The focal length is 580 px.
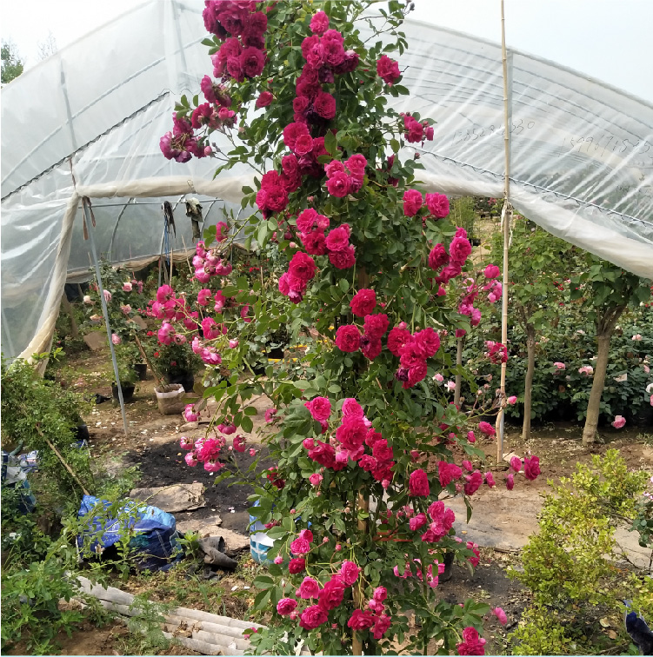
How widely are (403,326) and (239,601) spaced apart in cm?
227

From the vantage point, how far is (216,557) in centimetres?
340

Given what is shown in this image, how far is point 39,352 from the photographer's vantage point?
181 inches

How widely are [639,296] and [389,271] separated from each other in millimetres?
3244

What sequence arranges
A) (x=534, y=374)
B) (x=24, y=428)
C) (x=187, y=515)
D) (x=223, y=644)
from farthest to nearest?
1. (x=534, y=374)
2. (x=187, y=515)
3. (x=24, y=428)
4. (x=223, y=644)

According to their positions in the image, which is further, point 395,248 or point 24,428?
point 24,428

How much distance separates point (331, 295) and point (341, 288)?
4 cm

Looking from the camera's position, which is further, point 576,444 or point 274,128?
point 576,444

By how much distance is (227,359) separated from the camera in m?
1.90

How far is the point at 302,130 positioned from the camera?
158cm

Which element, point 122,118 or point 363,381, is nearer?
point 363,381

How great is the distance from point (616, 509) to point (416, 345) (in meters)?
1.72

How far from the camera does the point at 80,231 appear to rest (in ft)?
25.5

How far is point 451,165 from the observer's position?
3748 millimetres

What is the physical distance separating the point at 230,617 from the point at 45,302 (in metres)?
3.05

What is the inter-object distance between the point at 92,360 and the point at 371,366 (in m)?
7.26

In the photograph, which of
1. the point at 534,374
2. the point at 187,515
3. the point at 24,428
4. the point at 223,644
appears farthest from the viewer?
the point at 534,374

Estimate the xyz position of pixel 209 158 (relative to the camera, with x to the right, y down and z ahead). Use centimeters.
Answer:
(-93, -135, 461)

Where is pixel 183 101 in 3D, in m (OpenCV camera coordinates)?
(-0.47, -0.75, 1.92)

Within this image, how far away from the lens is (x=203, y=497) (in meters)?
4.34

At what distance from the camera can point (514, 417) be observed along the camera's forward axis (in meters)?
5.17

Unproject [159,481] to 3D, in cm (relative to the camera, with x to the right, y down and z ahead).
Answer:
(-133, 122, 462)

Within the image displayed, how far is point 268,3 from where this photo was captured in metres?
1.72
